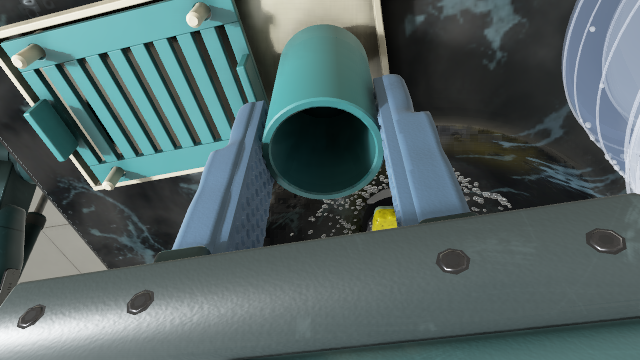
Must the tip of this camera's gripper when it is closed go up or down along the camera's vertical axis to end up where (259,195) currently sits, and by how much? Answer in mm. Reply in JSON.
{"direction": "down", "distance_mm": 30}

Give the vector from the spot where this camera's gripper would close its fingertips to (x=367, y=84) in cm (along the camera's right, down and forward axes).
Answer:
(1.5, -0.8, -1.0)

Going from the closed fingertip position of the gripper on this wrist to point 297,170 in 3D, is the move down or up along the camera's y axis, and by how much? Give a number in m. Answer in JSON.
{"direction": "down", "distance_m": 0.022}

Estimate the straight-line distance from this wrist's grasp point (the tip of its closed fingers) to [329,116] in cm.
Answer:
3.0

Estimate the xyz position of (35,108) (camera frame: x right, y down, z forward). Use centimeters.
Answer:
(-13.3, -3.3, 18.8)

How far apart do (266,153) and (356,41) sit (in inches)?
2.75

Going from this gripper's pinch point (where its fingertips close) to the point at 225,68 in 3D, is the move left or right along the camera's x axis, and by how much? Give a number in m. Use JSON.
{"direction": "left", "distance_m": 0.045}

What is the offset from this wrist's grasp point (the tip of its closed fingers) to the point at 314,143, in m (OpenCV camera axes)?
(-0.004, 0.010, 0.014)

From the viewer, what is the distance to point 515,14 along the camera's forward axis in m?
0.18

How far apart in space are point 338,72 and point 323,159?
3.7cm

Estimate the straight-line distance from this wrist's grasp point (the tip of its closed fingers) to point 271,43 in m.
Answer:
0.06

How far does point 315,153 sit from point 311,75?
3.7 centimetres

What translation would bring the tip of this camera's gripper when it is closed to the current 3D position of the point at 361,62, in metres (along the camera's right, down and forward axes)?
(0.014, -0.019, 0.002)

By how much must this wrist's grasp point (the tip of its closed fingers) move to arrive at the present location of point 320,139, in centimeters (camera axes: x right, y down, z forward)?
(-0.1, 0.8, 1.7)

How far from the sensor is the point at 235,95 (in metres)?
0.19

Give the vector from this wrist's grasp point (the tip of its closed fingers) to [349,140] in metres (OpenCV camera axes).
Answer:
(0.010, 0.010, 0.010)

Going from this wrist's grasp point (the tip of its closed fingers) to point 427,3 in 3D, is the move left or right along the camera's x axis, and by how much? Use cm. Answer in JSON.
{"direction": "right", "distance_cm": 4.7}

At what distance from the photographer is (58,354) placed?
62mm

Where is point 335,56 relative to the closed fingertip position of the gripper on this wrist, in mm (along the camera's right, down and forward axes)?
(4, -18, -8)

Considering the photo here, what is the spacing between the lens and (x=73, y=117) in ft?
0.70
